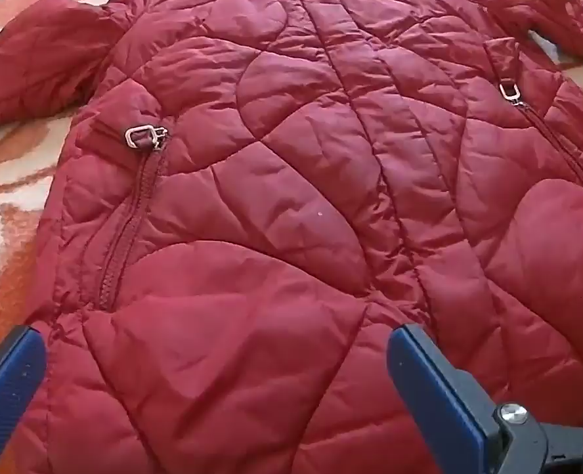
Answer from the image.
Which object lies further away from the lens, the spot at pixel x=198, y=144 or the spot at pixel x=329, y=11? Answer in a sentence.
Of the spot at pixel x=198, y=144 and the spot at pixel x=329, y=11, the more distant from the viewpoint is the spot at pixel x=329, y=11.
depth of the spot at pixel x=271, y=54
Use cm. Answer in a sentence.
Looking through the camera, the spot at pixel x=271, y=54 is about 32.1 centimeters away.
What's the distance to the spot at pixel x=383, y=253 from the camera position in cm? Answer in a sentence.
The distance between the camera and the spot at pixel x=383, y=253 comes out to 23.3 centimeters.
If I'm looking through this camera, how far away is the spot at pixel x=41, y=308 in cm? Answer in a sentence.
Seen from the camera, the spot at pixel x=41, y=308 lies at a depth of 20.1 centimeters.
